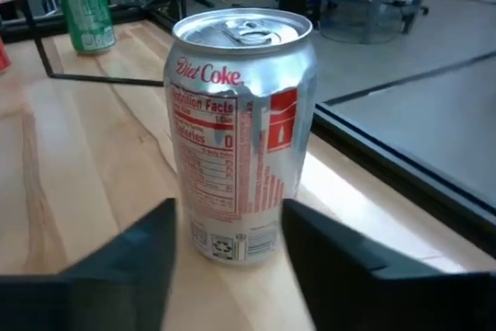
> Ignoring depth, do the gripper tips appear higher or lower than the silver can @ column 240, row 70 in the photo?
Lower.
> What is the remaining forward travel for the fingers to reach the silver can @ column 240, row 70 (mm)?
About 12 mm.
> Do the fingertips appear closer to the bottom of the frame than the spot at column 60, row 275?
No.
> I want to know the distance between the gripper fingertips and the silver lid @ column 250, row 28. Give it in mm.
71 mm.
